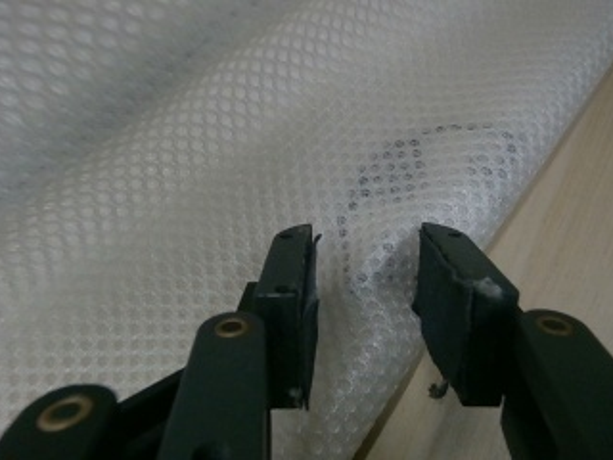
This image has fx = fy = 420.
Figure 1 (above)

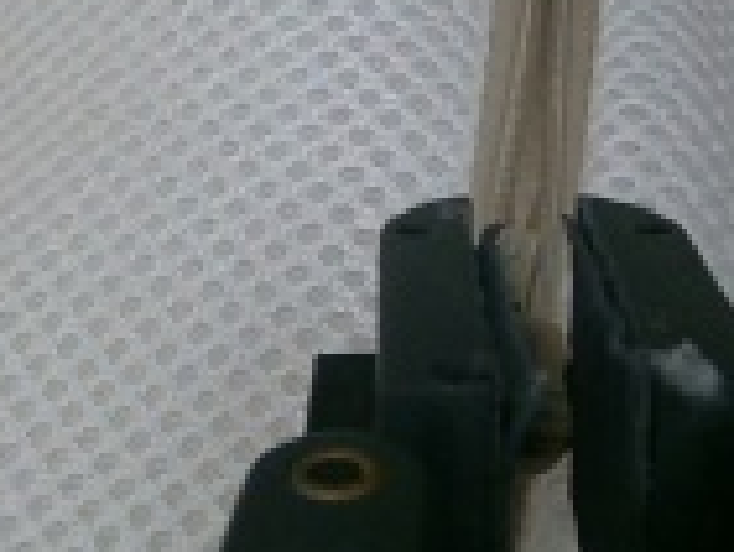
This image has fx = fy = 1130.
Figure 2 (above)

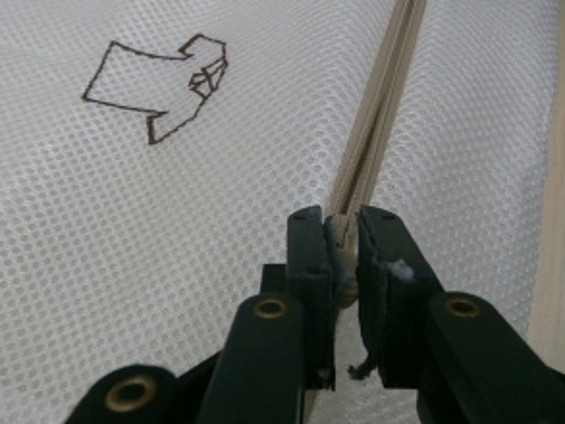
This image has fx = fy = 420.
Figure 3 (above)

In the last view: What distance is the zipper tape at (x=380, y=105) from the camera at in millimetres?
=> 177
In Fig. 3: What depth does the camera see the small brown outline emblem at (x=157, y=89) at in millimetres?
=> 194
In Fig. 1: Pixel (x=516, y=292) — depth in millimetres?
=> 69
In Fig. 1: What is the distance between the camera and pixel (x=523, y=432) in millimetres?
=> 64
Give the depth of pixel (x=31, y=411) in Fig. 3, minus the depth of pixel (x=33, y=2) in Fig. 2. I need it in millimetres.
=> -40
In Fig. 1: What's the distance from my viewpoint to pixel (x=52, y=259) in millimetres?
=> 133
